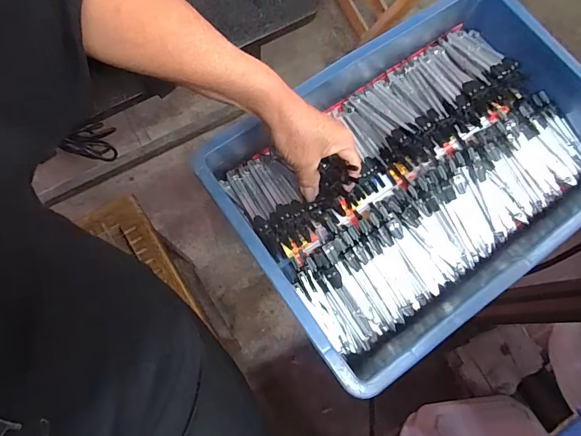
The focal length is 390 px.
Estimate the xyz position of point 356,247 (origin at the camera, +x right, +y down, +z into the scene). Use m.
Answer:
(0.070, 0.031, 0.420)

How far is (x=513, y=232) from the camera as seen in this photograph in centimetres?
45.4

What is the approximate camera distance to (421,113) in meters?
0.474

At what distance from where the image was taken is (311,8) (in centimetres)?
48.5

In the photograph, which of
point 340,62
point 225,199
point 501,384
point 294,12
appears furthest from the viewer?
point 501,384

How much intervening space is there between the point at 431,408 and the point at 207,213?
622 millimetres

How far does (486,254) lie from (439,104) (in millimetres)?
186

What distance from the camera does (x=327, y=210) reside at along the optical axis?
1.470 ft

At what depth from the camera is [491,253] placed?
445 millimetres

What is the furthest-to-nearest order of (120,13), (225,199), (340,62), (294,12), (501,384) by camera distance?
(501,384), (294,12), (340,62), (225,199), (120,13)

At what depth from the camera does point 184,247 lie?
920 millimetres

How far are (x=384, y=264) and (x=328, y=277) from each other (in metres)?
0.071

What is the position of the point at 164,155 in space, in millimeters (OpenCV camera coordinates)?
(-320, -159, 977)

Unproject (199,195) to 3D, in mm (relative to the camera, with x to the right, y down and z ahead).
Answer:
(-225, -56, 952)

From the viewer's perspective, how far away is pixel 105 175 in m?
0.832

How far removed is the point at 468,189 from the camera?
0.451m

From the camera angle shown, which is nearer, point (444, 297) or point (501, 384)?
point (444, 297)

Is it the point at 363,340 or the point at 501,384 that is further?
the point at 501,384

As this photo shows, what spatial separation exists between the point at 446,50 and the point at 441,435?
59.8cm

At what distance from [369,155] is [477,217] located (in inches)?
5.55

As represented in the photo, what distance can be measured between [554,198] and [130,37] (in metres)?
0.478

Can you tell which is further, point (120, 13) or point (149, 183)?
point (149, 183)

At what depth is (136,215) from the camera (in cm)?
46.5
